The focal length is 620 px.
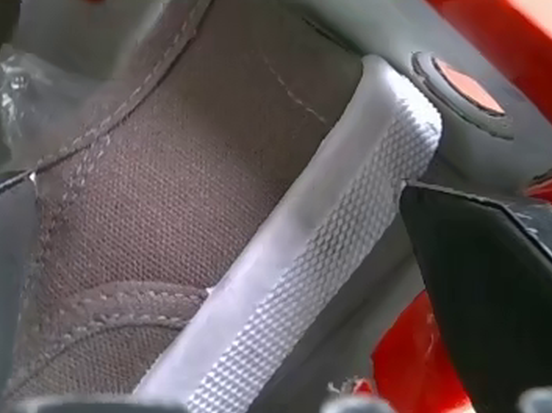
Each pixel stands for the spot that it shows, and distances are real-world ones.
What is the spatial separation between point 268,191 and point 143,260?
0.027 meters

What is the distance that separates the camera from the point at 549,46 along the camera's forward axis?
0.089 metres

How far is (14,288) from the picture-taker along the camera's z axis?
0.083 m

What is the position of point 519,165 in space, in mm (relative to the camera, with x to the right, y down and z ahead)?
(43, -7, 116)

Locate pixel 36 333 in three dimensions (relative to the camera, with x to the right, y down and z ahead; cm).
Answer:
(-4.1, 2.2, 10.3)

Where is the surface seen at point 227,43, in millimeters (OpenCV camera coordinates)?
(-10, -34, 125)

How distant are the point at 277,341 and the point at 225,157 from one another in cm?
3.6

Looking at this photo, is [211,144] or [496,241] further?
[211,144]

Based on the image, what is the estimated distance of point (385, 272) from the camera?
12.1cm

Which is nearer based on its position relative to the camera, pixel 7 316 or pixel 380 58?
pixel 7 316

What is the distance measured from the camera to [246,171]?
119 millimetres

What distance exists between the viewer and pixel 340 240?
11.4 cm

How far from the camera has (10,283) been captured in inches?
3.17

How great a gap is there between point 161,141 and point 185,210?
0.015 meters

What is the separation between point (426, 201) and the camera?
9.4cm

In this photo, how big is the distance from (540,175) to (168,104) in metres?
0.068

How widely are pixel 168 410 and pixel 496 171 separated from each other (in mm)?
89

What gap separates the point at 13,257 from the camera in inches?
3.26

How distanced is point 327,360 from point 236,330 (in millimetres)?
23

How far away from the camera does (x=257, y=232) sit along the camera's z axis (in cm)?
11.4

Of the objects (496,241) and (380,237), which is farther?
(380,237)
